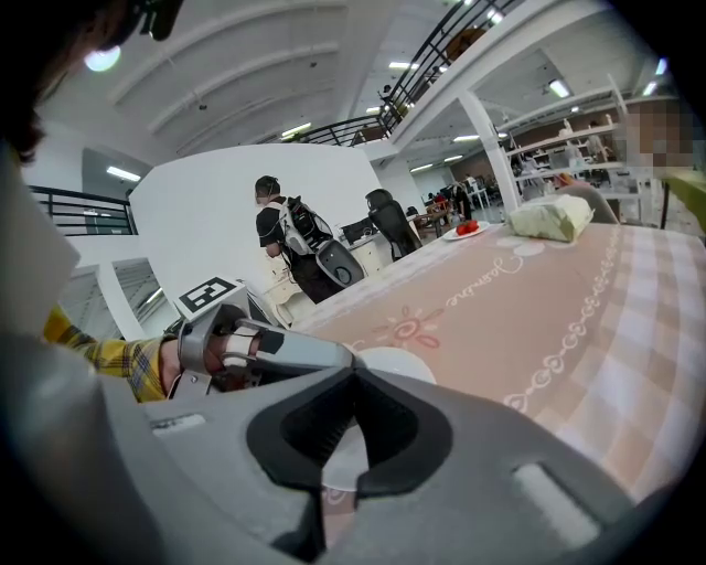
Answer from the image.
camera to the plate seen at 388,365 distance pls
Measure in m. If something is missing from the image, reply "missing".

0.17 m

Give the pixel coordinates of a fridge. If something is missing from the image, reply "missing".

missing

